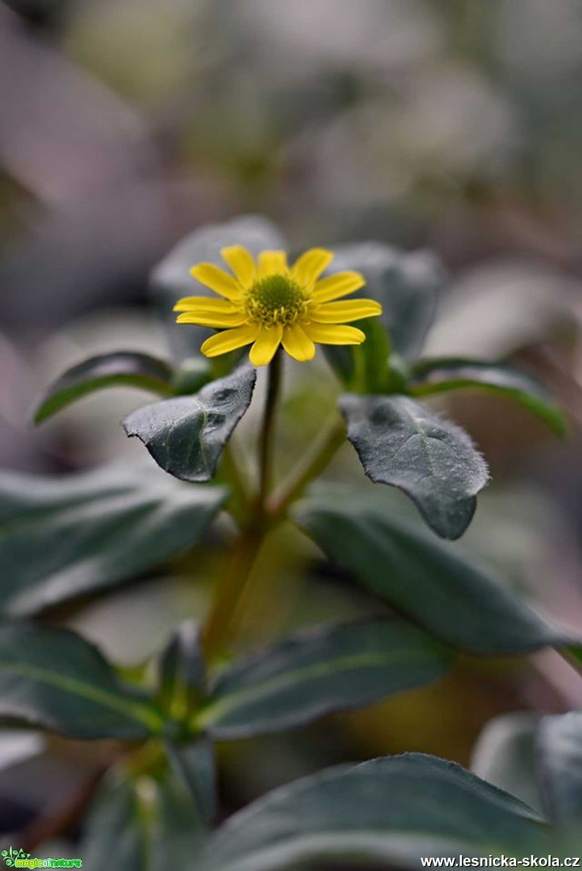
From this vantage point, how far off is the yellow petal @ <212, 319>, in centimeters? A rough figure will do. 13 centimeters.
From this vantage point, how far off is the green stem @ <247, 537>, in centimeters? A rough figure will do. 15 centimeters.
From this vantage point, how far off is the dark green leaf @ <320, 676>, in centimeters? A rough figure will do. 15 centimeters.
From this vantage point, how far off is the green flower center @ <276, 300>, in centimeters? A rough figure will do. 13 centimeters.
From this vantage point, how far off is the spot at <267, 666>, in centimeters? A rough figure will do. 15 centimeters.
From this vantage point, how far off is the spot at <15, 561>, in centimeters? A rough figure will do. 15 centimeters.
